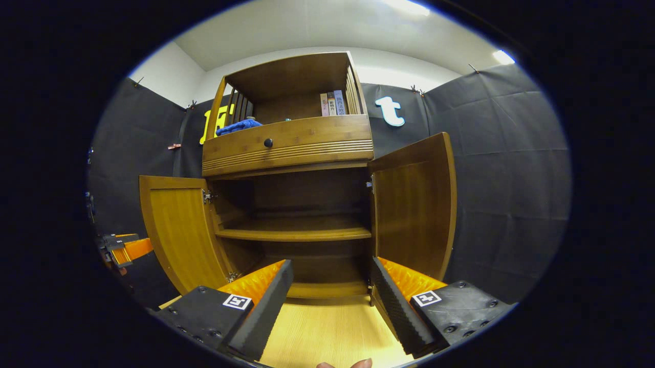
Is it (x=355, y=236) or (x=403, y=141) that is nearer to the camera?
(x=355, y=236)

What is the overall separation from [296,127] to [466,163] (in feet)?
3.257

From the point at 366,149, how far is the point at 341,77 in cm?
55.9

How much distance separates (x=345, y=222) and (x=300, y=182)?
351 mm

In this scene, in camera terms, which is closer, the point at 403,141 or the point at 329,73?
the point at 329,73

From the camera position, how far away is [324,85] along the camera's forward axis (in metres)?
0.708

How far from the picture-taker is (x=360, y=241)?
2.648 ft

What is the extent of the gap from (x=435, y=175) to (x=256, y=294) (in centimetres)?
22.5

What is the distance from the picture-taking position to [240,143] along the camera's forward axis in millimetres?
431

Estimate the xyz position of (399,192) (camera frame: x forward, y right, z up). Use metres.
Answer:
(0.275, 0.129, -0.009)

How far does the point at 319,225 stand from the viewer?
589mm

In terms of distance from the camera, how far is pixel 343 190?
824 mm

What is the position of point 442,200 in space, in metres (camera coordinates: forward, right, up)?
(0.160, 0.136, -0.016)

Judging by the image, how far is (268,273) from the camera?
114 millimetres

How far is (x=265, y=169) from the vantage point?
43.6 centimetres

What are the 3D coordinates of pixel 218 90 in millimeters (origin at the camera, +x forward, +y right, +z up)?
(451, -460, 467)

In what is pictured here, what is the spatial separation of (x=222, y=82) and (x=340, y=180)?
795 millimetres

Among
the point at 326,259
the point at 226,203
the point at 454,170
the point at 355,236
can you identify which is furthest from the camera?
the point at 326,259

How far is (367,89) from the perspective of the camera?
1.010 m

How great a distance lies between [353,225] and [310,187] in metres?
0.357

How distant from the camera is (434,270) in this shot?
0.527 ft

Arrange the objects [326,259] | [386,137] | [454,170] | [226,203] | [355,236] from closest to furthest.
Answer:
[454,170] → [355,236] → [226,203] → [326,259] → [386,137]

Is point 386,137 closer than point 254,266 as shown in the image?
No
